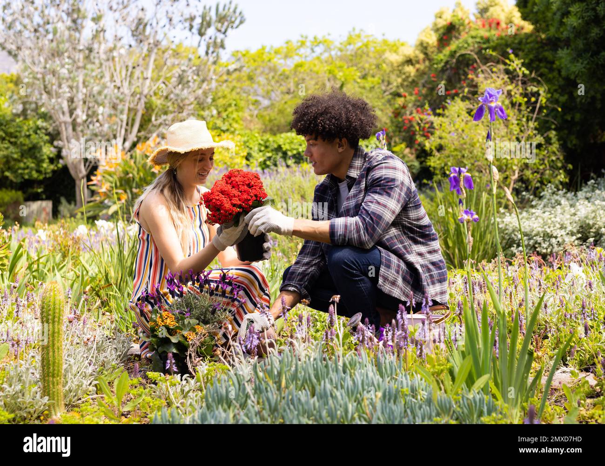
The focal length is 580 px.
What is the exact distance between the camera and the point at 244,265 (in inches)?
125

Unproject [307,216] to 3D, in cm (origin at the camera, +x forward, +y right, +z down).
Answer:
(564, 5, -16)

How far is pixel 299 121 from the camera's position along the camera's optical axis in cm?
308

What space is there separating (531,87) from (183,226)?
717 centimetres

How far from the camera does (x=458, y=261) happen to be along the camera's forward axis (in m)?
5.41

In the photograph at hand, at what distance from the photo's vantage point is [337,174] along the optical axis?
127 inches

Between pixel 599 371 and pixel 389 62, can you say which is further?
pixel 389 62

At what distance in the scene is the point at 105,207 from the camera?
9789 millimetres

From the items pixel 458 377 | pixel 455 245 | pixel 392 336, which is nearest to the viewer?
pixel 458 377

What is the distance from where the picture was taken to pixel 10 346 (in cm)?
294

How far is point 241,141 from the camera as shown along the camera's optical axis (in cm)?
1352

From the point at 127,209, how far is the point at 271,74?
14305 millimetres

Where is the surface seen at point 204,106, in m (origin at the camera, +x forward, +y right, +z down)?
(13.95, -2.37, -3.03)

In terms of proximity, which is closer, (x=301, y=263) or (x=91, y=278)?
(x=301, y=263)

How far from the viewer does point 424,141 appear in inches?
408

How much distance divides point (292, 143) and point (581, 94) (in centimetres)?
693

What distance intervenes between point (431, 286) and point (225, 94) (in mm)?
14610

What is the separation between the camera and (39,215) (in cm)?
1414

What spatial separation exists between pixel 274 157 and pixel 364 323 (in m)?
11.1

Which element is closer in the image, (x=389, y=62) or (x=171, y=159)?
(x=171, y=159)

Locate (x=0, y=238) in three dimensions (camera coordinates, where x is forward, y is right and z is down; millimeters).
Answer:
(4078, -2123, 38)

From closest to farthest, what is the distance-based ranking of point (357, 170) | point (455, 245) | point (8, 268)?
point (357, 170)
point (8, 268)
point (455, 245)

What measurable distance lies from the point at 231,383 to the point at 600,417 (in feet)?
4.62
